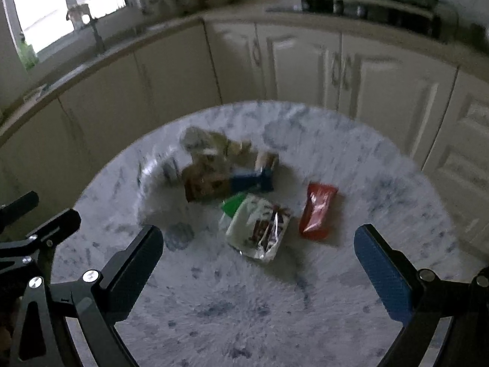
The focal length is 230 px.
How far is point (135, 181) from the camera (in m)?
0.33
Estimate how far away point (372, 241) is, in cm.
9.0
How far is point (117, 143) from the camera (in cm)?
106.3
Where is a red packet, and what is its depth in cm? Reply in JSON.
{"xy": [316, 211], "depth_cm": 24.9}
